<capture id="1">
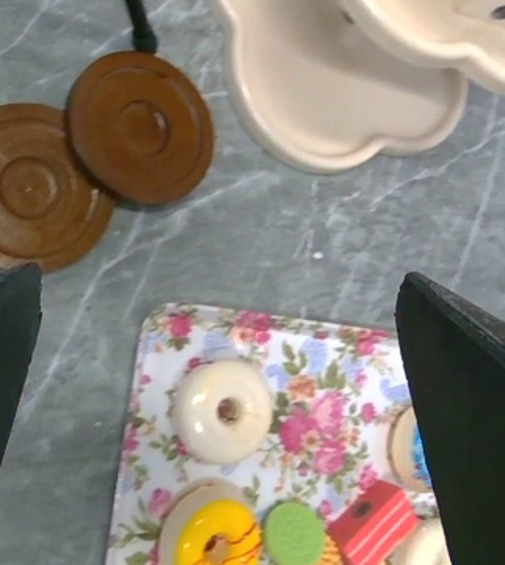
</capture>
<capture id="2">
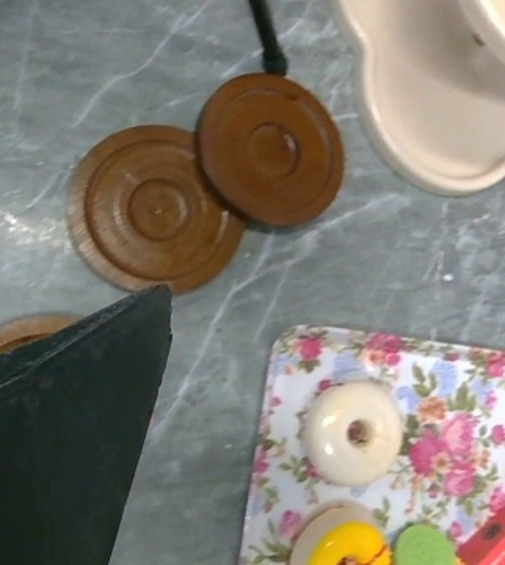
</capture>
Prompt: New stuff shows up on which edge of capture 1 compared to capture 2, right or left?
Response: right

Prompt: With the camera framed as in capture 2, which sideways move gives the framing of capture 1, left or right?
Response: right

